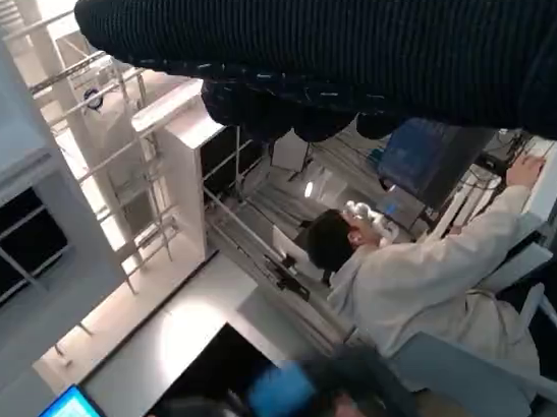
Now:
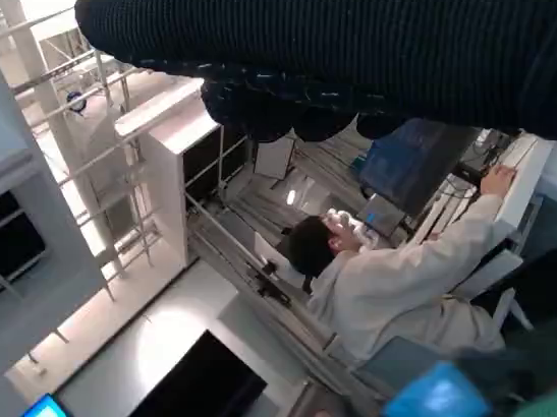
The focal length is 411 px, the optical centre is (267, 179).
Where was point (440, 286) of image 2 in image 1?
[464, 281]
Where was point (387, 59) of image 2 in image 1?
on the gripper
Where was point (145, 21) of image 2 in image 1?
on the gripper
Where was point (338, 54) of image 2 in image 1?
on the gripper
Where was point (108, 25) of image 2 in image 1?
on the gripper
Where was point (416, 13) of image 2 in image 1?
on the gripper
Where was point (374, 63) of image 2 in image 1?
on the gripper
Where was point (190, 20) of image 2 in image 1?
on the gripper
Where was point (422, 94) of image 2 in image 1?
on the gripper
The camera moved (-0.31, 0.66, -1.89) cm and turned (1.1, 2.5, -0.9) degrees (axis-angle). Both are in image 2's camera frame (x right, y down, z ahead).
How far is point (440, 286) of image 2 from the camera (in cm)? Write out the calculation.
Match in image 1: (464, 281)
Lens distortion: small
With the camera's turn undone = (464, 281) rotated by (-1.1, -2.5, 0.9) degrees = (442, 290)
Disparity in y = 290 − 286 = 4 px, too small to triangulate
Depth by eye ≈ 105.7 cm
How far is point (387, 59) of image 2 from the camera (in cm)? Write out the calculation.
Match in image 1: it moves with the camera, so can't triangulate
Depth by eye ≈ 6.1 cm
